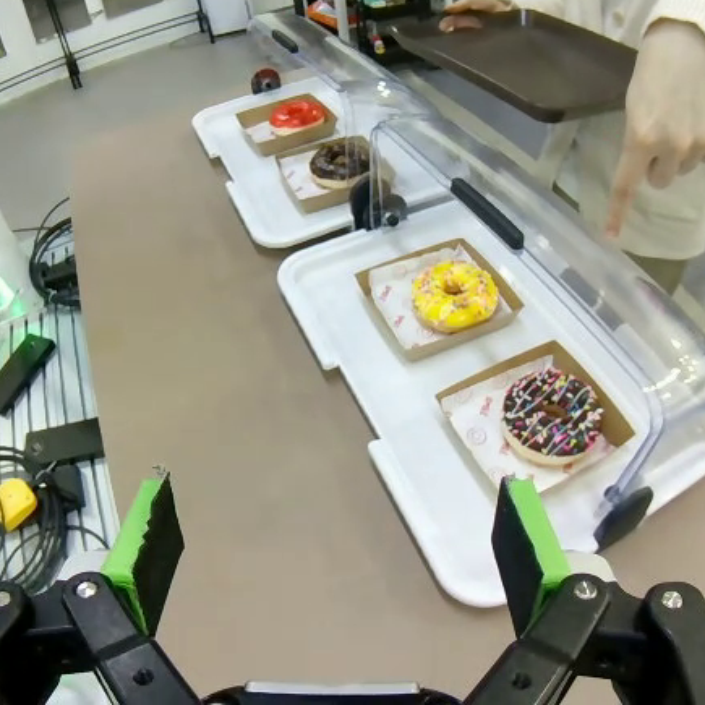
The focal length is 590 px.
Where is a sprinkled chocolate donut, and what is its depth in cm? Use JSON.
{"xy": [551, 409], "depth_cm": 51.1}
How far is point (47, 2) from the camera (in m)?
3.419
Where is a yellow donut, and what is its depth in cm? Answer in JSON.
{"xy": [454, 292], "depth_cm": 63.5}
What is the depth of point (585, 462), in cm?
47.8
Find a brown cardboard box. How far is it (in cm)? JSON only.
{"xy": [496, 323], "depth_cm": 60.3}
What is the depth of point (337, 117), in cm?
96.3
